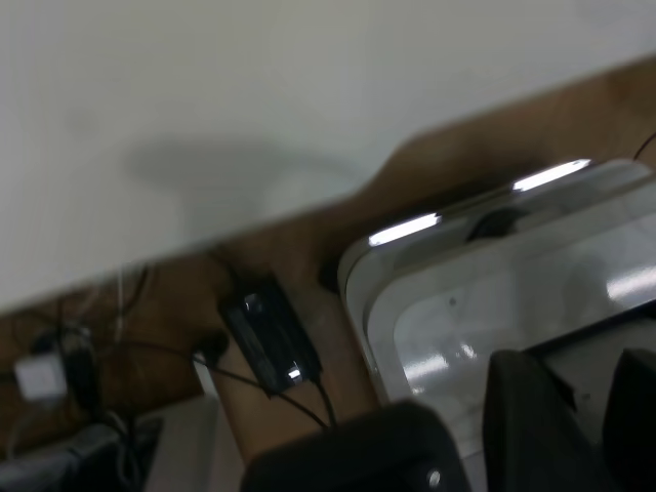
> Would the brown wooden floor at (308, 261) be more than 2000 mm from the camera in this shot? (yes/no)
no
> Would the spot at (108, 108) be more than 280 mm from the camera in this shot? (yes/no)
yes
> Would the spot at (47, 212) be more than 200 mm from the camera in this shot? (yes/no)
yes
> Would the spot at (326, 172) be more than 900 mm from the camera in this shot? (yes/no)
no
